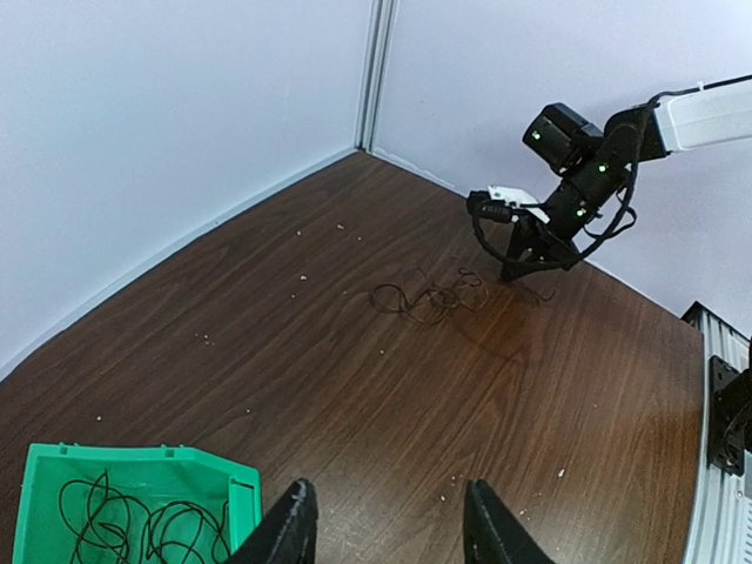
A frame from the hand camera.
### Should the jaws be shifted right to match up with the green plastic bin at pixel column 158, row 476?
nope

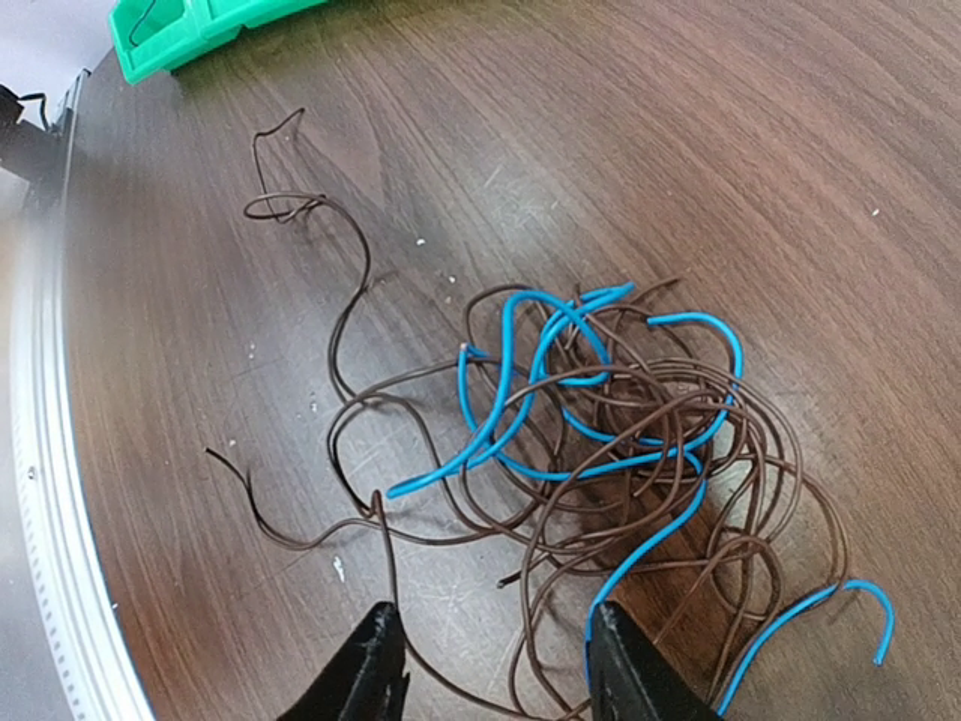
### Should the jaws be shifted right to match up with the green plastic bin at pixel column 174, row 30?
nope

